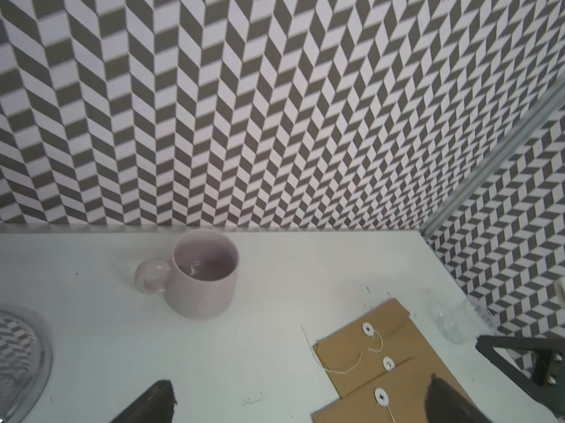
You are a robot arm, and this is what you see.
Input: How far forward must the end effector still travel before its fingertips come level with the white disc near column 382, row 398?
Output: About 19.9 centimeters, forward only.
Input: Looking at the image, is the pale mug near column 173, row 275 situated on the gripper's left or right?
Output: Pretty sure it's left.
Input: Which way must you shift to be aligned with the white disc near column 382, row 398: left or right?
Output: I'm going with right.
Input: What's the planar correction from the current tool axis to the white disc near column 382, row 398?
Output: Go 15.4 centimeters right and 31.2 centimeters down.
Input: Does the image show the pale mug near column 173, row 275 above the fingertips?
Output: Yes.
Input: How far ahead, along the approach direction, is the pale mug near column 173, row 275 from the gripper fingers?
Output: About 22.8 centimeters.
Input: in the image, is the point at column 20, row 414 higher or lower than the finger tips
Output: The point at column 20, row 414 is lower in the image.
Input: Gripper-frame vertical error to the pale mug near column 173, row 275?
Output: Move 11.1 centimeters down.
